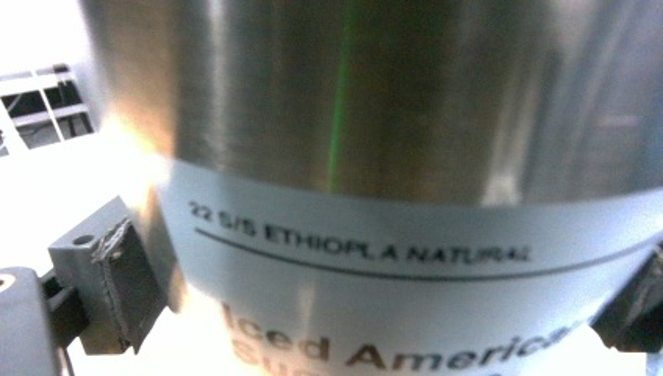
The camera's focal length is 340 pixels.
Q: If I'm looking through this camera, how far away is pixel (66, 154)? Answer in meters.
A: 0.423
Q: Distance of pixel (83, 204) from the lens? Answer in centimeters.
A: 34.8
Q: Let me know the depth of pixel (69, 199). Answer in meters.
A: 0.352
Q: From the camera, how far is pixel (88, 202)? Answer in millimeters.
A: 350
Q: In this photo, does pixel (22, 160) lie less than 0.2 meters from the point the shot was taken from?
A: Nope.
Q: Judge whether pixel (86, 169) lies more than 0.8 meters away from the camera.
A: Nope.
